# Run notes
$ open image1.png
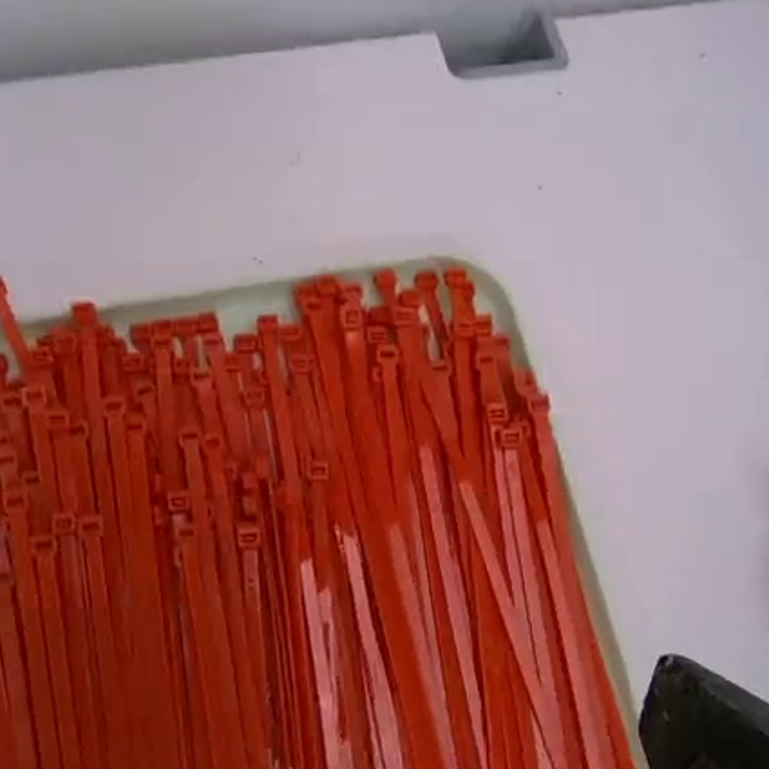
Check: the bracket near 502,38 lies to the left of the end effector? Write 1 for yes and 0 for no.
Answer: 0
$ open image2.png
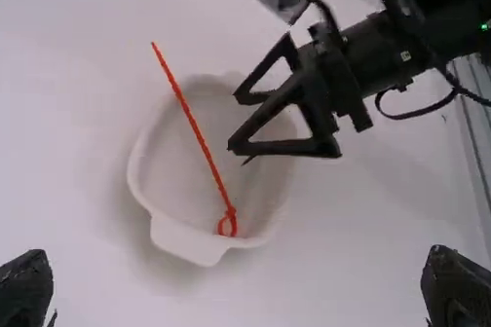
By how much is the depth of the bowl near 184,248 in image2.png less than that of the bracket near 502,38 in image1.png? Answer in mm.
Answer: 100
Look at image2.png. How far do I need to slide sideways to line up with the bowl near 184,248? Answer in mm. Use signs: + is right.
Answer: -39
